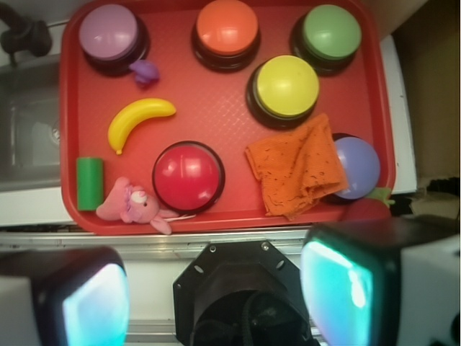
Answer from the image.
Prompt: With x increasing toward the image's left edge, which of the red button at column 188, row 175 or the purple button at column 109, row 32 has the smaller x?
Response: The red button.

Prompt: If someone meant to list the red button at column 188, row 175 and the green cylinder at column 90, row 184 from left to right but mistakenly went right to left, which would they name first, the red button at column 188, row 175 or the green cylinder at column 90, row 184?
Response: The red button.

Prompt: Would the blue button at column 358, row 168 be in the half of this photo touching the neighbouring image if the neighbour went on the right?
Response: Yes.

Prompt: Which side of the yellow button at column 287, row 86 would I tap, right or left as seen in the image, to move it closer to the green cylinder at column 90, row 184?
Response: Right.

Prompt: Rotate the picture 90 degrees clockwise: which edge, top or bottom, is the pink plush toy at column 130, row 204 now closer to?
Response: Top.

